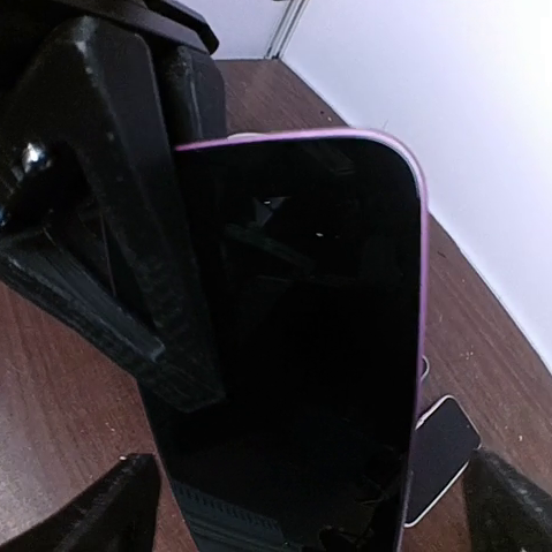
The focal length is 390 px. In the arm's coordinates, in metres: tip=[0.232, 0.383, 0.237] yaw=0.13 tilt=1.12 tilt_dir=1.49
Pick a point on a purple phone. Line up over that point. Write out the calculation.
Purple phone: at (307, 220)
Spot straight below the gripper: (312, 482)
Error right in the image ≈ -0.022 m
Error up in the image ≈ 0.038 m
Image right, in the arm's axes = (cos(yaw), sin(yaw)) = (cos(0.13), sin(0.13)) = (0.992, 0.130)
Image up, in the arm's axes = (-sin(yaw), cos(yaw)) = (-0.130, 0.992)
Move = error right * image right + error up * image up = -0.022 * (0.992, 0.130) + 0.038 * (-0.130, 0.992) = (-0.027, 0.035) m
Target = tip + move = (0.232, 0.383) + (-0.027, 0.035) = (0.205, 0.418) m
Distance to move = sqrt((-0.027)^2 + 0.035^2) = 0.044 m
Lined up already (within 0.02 m)? 0.044 >= 0.02, so no
